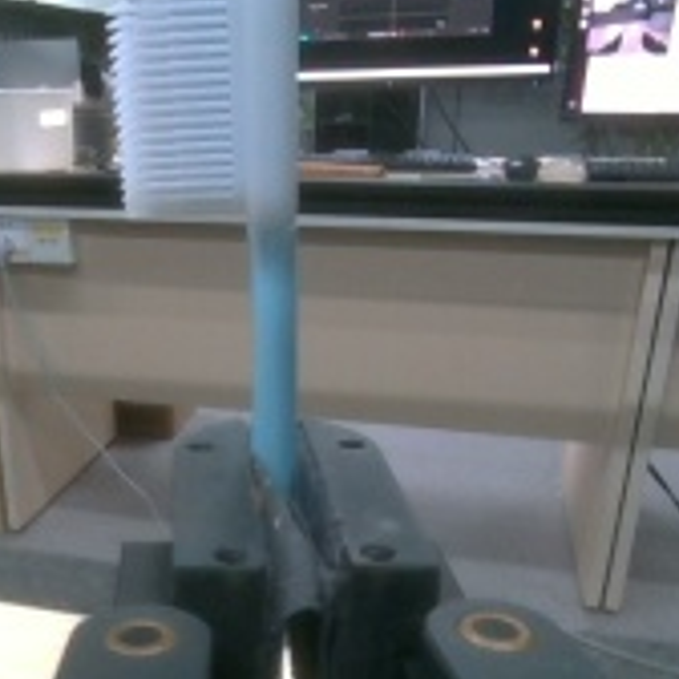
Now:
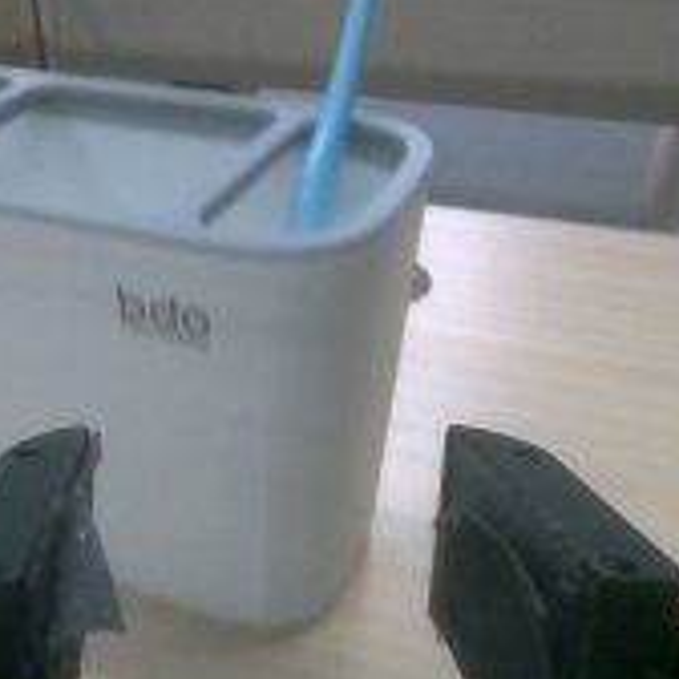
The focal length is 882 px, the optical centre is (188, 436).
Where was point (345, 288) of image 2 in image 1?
out of view
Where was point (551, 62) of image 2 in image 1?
[465, 388]
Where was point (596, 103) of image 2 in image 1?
[510, 422]
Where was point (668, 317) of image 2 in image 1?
out of view
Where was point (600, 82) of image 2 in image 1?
[511, 405]
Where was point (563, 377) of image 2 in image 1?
out of view
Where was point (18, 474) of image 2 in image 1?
on the gripper
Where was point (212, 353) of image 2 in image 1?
out of view
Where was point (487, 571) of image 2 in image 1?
on the gripper
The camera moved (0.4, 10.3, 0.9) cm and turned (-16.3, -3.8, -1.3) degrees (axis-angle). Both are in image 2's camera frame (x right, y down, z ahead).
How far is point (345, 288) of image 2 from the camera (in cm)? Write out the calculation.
In image 1: out of view, so can't triangulate
Depth ≈ 16.2 cm
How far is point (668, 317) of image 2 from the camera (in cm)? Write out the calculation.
In image 1: out of view, so can't triangulate
Depth ≈ 34.6 cm
